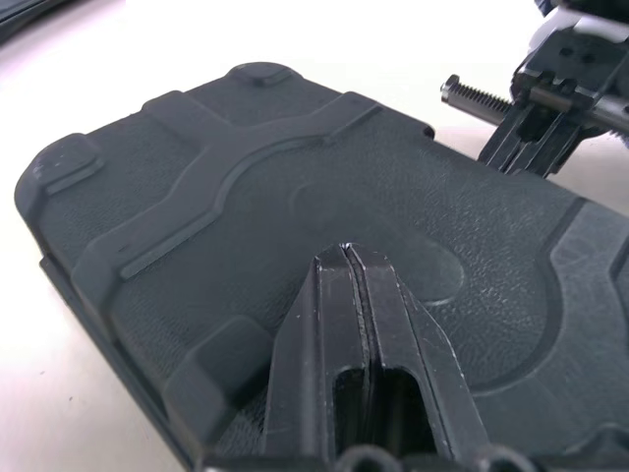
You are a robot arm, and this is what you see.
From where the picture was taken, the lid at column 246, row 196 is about 126 millimetres away.
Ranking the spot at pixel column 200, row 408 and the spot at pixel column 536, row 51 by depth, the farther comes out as the spot at pixel column 536, row 51.
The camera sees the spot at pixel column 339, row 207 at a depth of 123 millimetres.
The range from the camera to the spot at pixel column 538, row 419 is 85 millimetres.
